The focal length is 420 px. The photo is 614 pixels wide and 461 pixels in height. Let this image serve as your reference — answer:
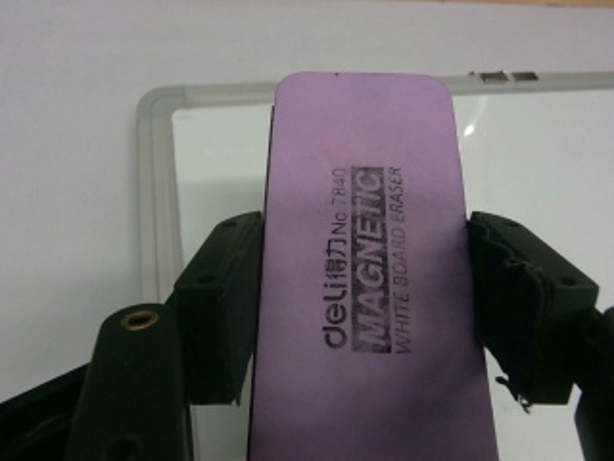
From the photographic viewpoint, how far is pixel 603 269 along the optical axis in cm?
20.9

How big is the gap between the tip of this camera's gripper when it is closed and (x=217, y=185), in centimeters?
11.8

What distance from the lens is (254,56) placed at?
275 millimetres

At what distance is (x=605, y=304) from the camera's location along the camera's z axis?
199 mm

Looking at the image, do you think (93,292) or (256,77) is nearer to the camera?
(93,292)

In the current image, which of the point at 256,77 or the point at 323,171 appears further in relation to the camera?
the point at 256,77

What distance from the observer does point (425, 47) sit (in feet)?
1.00

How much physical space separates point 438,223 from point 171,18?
0.27 meters

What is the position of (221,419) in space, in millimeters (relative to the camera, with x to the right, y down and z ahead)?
(-32, 71, 158)

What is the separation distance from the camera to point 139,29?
0.28m

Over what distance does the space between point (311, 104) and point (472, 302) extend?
6.1 centimetres

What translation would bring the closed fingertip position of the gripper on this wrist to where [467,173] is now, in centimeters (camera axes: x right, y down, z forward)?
(7.7, -4.0, 12.1)

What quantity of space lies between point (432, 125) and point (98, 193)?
16.8 centimetres

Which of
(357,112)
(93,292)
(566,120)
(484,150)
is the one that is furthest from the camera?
(566,120)

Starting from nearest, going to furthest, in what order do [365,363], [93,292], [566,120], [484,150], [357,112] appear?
[365,363] → [357,112] → [93,292] → [484,150] → [566,120]

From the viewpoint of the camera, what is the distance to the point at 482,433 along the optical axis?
7.5 cm

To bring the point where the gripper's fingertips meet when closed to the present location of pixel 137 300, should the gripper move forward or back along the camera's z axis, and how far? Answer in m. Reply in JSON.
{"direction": "forward", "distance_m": 0.067}

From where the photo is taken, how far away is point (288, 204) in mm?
95

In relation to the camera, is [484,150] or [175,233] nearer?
[175,233]

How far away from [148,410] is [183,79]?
24.1cm

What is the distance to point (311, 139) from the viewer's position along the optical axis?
0.333ft

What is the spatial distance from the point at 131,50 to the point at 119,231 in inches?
5.30

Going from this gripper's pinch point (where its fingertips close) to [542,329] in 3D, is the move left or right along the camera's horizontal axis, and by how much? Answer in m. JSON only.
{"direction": "right", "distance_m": 0.024}

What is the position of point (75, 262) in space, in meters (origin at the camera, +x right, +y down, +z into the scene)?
(-0.101, 0.014, 0.186)

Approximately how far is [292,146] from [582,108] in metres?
0.27

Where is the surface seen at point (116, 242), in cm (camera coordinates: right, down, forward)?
(-8.6, 0.6, 19.3)

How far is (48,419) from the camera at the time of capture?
2.49 inches
